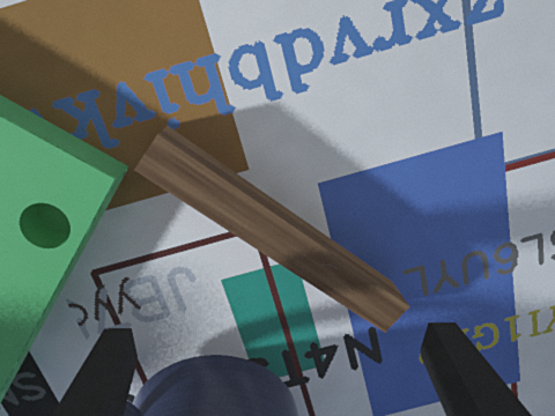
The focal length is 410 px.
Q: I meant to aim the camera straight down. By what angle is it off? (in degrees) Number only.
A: 20
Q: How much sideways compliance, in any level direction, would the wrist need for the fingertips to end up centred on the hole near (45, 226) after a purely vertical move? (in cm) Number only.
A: 9.1
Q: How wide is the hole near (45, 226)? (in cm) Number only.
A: 1.8
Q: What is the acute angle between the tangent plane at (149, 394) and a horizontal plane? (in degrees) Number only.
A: 88
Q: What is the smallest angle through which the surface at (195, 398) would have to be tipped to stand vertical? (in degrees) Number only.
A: 2
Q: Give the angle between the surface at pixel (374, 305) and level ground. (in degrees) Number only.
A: 0
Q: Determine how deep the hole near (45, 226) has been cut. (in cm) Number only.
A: 1.5
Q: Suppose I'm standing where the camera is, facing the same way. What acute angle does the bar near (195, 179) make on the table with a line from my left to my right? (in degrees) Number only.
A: 37
